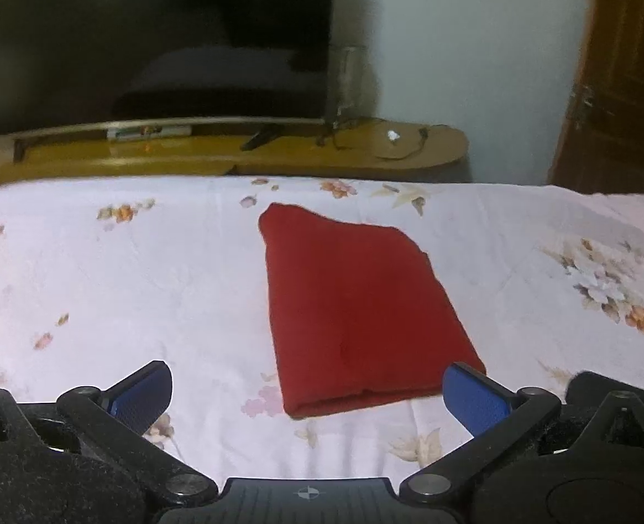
Prompt: how about point (54, 183), is it farther than 1.2 metres from the camera
Response: Nope

Prompt: Does point (538, 180) lie farther from the camera than point (472, 59)?
Response: Yep

Prompt: Please report the distance between the lens and point (469, 41). Measure in m. Round it. Digits only.
Response: 1.2

Prompt: Compute the depth of point (172, 421) in camera coordinates. Measure in m. Round it. Digits only.
Response: 0.4

